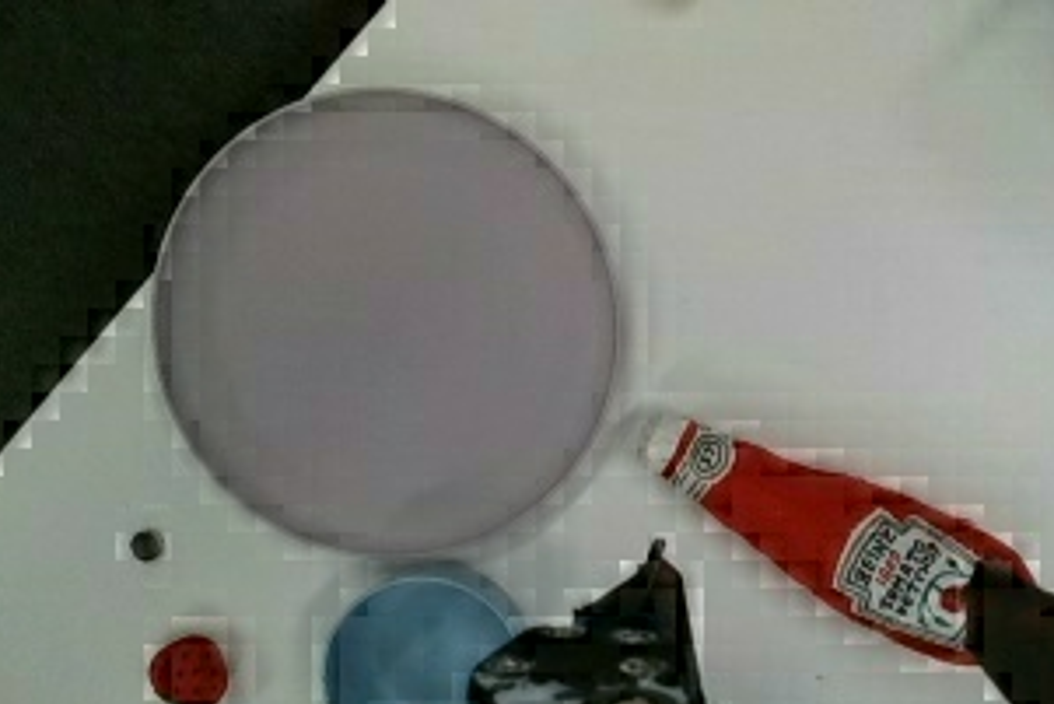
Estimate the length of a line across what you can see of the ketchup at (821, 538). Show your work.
True span ~ 6.4 cm
Edges: (799, 583), (853, 477)
Span in the image = sqrt((853 - 799)**2 + (583 - 477)**2) = 119 px
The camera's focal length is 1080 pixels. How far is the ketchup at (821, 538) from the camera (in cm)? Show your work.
Depth = focal length * true span / span in the image = 1080 * 6.4 / 119 = 58.1 cm
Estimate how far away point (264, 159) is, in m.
0.59
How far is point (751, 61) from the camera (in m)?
0.62
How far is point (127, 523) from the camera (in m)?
0.59
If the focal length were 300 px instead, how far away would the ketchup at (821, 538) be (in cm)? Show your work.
Depth = focal length * true span / span in the image = 300 * 6.4 / 119 = 16.1 cm
